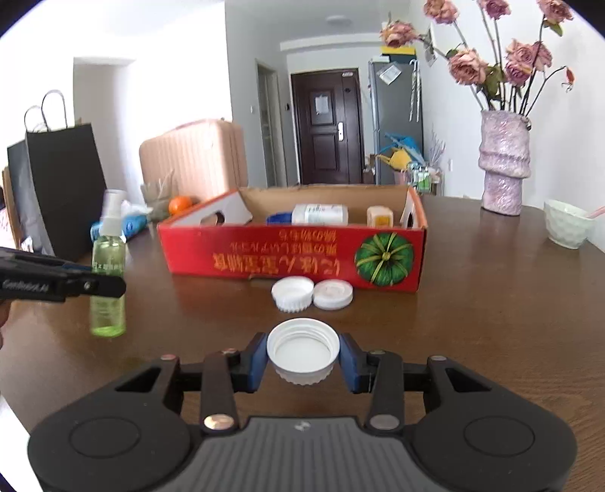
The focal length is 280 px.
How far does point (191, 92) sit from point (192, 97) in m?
0.056

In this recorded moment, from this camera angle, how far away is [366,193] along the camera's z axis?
463mm

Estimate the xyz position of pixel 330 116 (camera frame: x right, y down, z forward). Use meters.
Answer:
(0.475, -2.736, 4.352)

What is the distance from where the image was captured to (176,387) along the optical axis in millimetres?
78

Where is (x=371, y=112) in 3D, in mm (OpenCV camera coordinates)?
(1162, -2737, 4148)

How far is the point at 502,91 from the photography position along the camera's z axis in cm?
40.6

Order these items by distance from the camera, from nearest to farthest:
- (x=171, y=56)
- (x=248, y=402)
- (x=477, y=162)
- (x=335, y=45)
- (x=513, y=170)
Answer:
(x=248, y=402) < (x=513, y=170) < (x=477, y=162) < (x=171, y=56) < (x=335, y=45)

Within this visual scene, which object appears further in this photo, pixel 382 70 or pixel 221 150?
pixel 382 70

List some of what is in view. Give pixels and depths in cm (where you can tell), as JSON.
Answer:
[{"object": "pale bowl", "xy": [566, 223]}, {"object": "white screw cap", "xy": [302, 349], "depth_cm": 13.7}, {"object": "black paper bag", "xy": [57, 189]}, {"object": "white bottle", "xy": [320, 215], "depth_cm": 41.1}, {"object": "red cardboard box", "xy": [294, 260], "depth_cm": 30.1}]

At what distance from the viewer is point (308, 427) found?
0.055 m

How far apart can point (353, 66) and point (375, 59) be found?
1.841 m

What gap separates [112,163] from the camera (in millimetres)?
3110

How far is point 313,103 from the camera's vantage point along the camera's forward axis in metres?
4.302

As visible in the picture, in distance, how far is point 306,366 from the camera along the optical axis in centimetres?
12.8

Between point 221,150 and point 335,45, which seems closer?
point 221,150

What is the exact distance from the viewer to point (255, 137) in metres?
3.252

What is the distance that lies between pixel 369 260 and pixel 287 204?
0.282 metres

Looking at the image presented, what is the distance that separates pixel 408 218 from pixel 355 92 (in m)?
4.811
